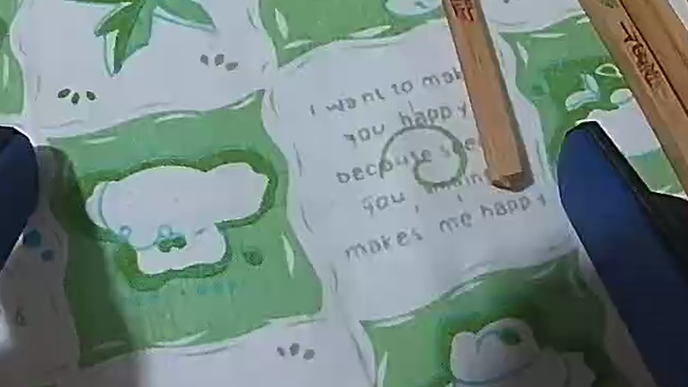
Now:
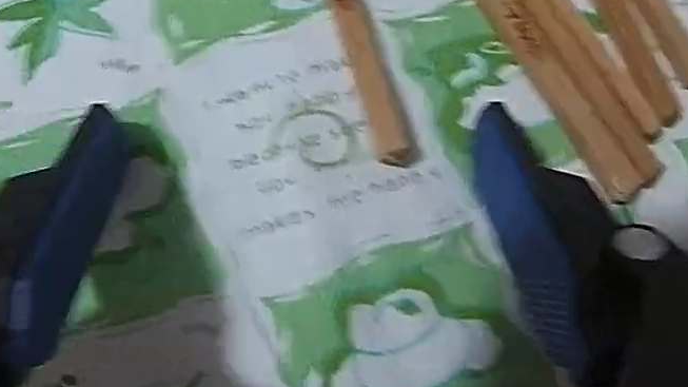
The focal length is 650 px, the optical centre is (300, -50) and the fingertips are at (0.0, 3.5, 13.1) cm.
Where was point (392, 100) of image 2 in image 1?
[507, 119]
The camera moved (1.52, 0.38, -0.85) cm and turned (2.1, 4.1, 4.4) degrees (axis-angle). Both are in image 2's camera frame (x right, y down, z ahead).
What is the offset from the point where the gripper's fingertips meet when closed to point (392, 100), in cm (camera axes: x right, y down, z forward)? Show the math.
In image 1: (507, 119)
Lens distortion: too large to triangulate
Estimated depth ≈ 12.8 cm
Right of the camera = (x - centre x) × depth / focal length = (392 - 300) × 12.8 / 650 = 1.8 cm
Down from the camera = (y - centre y) × depth / focal length = (100 - (-50)) × 12.8 / 650 = 3.0 cm
From the fingertips = (right, down, depth) - fingertips = (1.8, 3.0, 12.8) - (0.0, 3.5, 13.1) = (1.8, -0.5, -0.3) cm
Between the fingers? yes
